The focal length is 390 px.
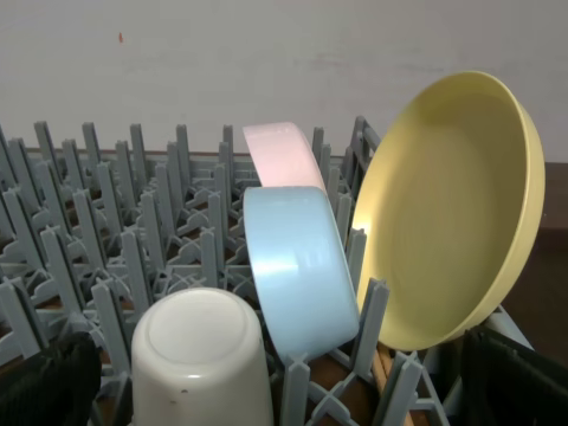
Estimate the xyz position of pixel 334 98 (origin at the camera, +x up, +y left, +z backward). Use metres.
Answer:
(0.171, -0.075, -0.576)

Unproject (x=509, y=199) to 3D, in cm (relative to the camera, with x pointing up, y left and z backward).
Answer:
(0.7, -11.4, -19.6)

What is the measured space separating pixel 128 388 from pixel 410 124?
0.914 ft

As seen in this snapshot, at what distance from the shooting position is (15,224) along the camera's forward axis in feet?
1.038

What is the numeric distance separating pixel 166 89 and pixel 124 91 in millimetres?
61

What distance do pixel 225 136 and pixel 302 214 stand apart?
12.63 inches

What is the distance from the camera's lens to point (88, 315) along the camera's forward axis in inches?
11.45

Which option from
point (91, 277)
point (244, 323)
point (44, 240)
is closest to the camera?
point (244, 323)

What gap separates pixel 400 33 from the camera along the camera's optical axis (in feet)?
1.749

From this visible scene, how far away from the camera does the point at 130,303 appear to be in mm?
309

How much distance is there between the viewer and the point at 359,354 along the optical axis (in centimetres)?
25.0

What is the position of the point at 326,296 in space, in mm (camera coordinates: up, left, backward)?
(-43, -22, -200)

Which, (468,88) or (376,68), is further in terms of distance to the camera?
(376,68)

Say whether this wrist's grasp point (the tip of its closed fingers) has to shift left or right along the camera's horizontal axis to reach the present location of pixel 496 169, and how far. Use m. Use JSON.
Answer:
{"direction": "right", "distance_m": 0.122}

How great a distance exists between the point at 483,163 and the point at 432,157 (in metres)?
0.055

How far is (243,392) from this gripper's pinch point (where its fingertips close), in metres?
0.079

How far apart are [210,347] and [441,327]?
0.441 feet

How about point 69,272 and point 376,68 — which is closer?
point 69,272

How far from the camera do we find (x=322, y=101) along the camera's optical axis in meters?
0.576

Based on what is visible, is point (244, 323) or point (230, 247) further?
point (230, 247)

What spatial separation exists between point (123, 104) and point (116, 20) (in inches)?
4.47

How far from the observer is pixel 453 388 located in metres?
0.238

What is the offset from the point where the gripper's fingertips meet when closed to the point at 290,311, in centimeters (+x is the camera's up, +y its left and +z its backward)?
(-1.6, -0.6, -10.0)

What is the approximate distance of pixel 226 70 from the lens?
54.7 cm

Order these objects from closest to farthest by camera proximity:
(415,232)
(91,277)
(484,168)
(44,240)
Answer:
(484,168), (44,240), (415,232), (91,277)

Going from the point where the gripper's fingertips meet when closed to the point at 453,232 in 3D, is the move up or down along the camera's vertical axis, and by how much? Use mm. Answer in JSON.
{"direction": "up", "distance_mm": 21}

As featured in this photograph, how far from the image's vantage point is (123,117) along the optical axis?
0.574 metres
